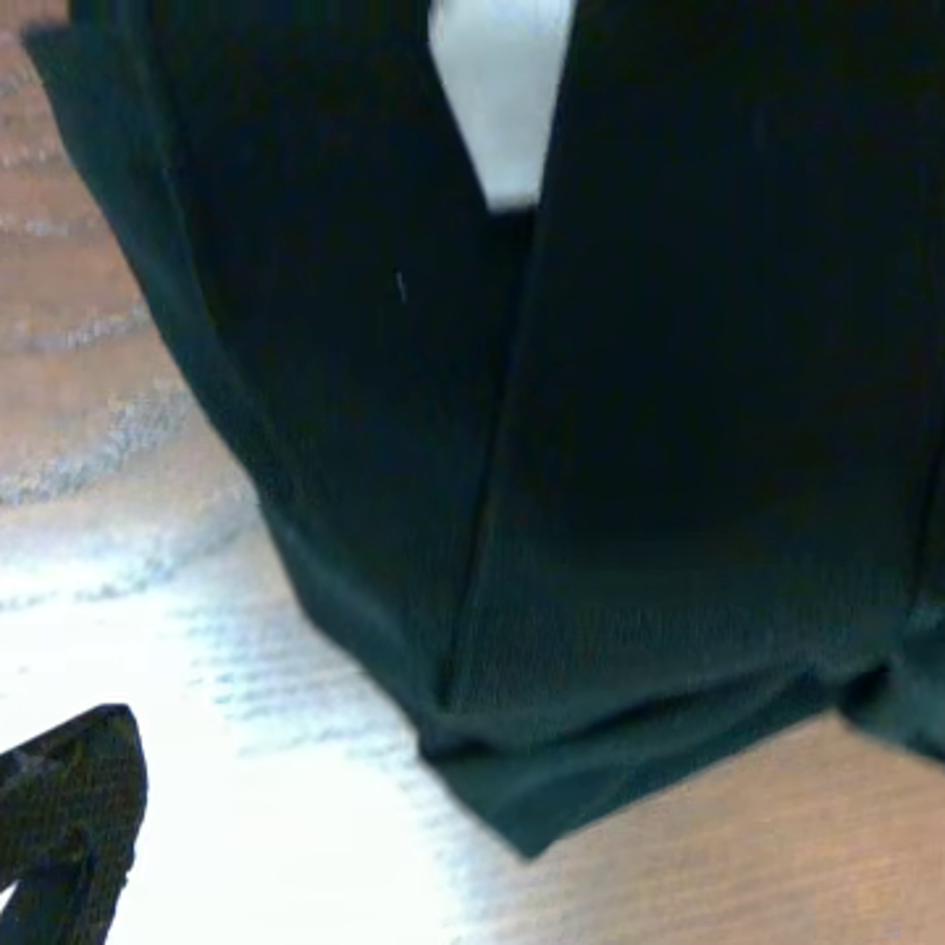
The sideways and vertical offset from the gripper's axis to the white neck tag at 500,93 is 0.8 centimeters left and 7.0 centimeters up.
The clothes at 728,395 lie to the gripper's right.
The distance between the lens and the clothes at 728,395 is 11.8 centimeters.
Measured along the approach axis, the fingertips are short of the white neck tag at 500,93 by 4.7 centimeters.
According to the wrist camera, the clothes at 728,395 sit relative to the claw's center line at 3.1 centimeters up.
